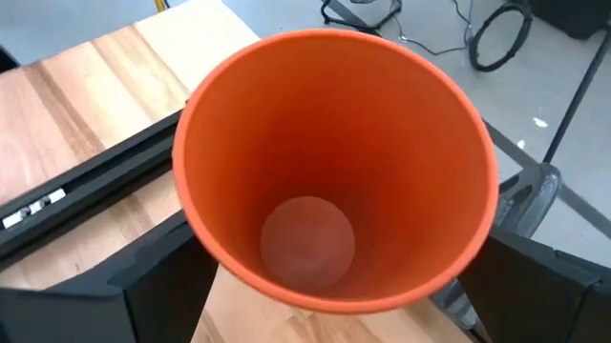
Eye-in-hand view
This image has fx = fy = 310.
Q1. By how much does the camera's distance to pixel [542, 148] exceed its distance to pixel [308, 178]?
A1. 43.3 inches

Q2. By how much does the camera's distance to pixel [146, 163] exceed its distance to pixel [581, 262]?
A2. 4.0 inches

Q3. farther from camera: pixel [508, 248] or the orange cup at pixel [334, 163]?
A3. The orange cup at pixel [334, 163]

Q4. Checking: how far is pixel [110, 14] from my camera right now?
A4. 56.2 inches

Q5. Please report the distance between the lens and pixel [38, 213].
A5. 5.9 inches

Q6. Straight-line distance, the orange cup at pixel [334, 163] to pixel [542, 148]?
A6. 57.6 inches

